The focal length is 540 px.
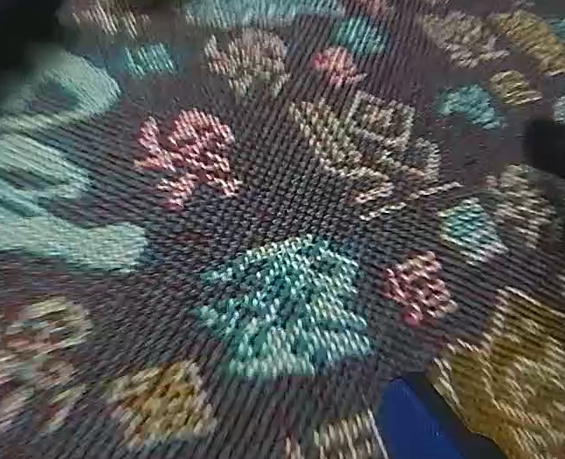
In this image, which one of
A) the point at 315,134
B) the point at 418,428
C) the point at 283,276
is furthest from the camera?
the point at 315,134

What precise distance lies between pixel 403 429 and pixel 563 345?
9.0 cm

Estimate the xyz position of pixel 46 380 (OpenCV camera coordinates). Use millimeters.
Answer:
(-61, 41, 130)

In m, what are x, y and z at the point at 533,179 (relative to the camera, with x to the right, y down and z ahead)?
(0.104, -0.019, 0.203)

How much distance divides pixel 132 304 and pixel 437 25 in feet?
0.67

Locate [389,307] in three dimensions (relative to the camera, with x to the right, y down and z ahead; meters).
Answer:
(0.033, 0.023, 0.161)

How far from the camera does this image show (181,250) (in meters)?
0.16

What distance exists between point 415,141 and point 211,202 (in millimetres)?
84

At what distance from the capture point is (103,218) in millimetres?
161

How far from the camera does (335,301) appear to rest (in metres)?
0.16

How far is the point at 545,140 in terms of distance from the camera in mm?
178

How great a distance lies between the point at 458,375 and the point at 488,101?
129 millimetres

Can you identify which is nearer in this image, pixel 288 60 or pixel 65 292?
pixel 65 292

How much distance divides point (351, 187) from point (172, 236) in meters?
0.06

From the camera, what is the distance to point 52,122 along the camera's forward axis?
0.18 m

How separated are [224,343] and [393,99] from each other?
123 mm

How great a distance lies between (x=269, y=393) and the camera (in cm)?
14.0

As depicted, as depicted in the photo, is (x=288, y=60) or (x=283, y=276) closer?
(x=283, y=276)

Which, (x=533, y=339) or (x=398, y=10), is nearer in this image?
(x=533, y=339)

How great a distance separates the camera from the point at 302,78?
0.21 metres

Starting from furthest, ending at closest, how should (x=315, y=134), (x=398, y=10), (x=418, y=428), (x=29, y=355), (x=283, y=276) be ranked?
(x=398, y=10) → (x=315, y=134) → (x=283, y=276) → (x=29, y=355) → (x=418, y=428)

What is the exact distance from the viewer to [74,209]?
161mm

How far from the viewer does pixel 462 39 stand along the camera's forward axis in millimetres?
250
